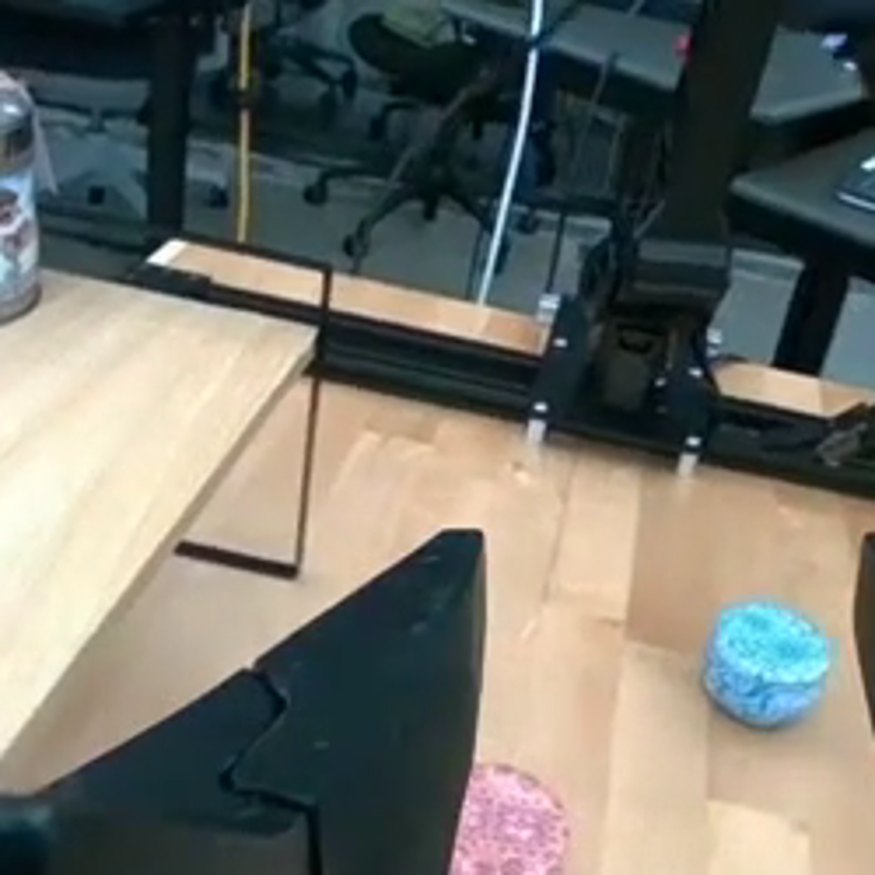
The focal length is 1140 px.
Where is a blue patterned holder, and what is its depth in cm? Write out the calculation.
Pixel: (768, 670)
Edges: (752, 725), (782, 606)
Span in pixels = √((782 - 752)² + (725 - 606)²) = 123 px
Actual span ≈ 6.3 cm
Depth = focal length · actual span / span in pixels = 1140 · 6.3 / 123 = 58.4 cm
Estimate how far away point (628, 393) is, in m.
0.785
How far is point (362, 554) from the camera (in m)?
0.639
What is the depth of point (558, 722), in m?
0.551
